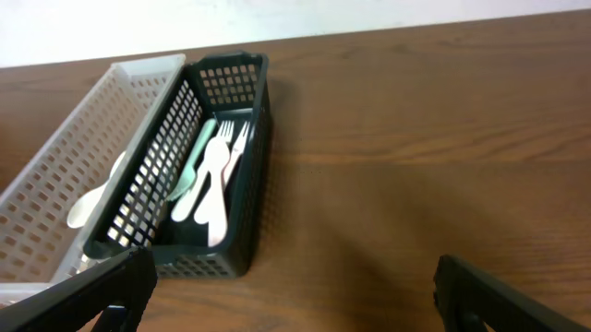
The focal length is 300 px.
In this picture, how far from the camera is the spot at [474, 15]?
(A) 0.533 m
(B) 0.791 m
A
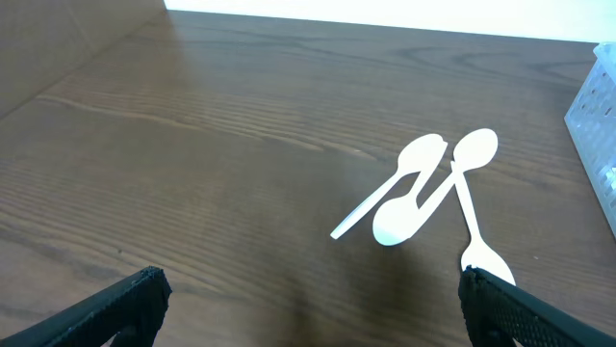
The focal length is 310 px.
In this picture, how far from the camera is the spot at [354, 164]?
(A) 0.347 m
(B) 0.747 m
A
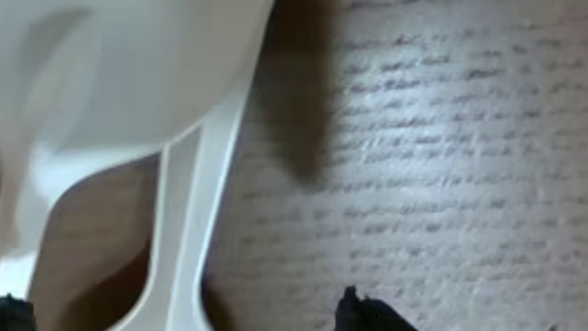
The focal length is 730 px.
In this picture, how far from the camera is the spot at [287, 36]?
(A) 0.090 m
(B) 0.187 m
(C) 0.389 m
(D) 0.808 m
A
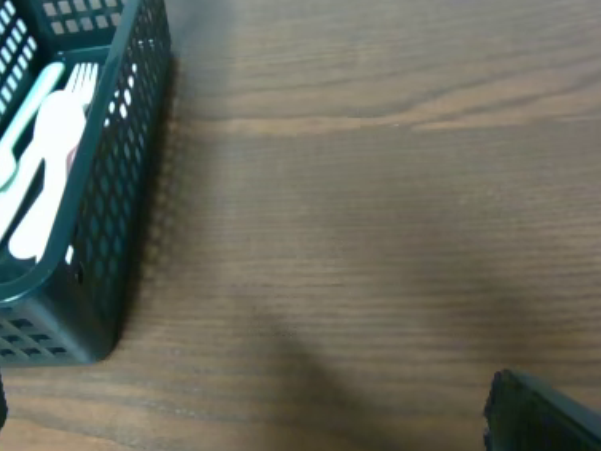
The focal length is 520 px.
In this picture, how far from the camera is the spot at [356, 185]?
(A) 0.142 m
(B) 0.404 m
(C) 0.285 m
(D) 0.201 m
C
